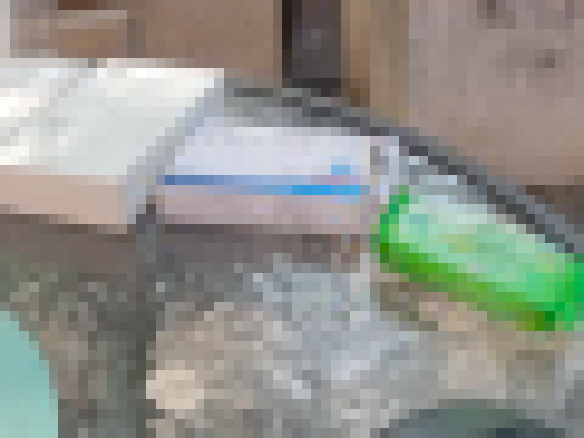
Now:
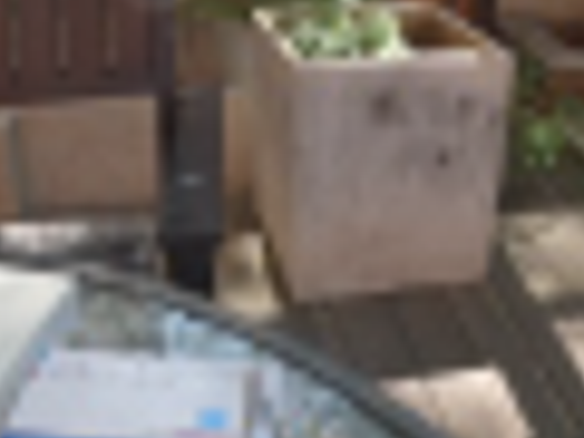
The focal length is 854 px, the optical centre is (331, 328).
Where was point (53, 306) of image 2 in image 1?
[207, 89]
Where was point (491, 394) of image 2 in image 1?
out of view
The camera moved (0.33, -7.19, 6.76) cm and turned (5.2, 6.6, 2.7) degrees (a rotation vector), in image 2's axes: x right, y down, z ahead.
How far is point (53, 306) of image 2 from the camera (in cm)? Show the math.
Same point in image 1: (207, 89)
Lens distortion: too large to triangulate
Depth ≈ 36.8 cm
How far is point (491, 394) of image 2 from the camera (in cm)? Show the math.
Same point in image 1: out of view, so can't triangulate
Depth ≈ 152.3 cm
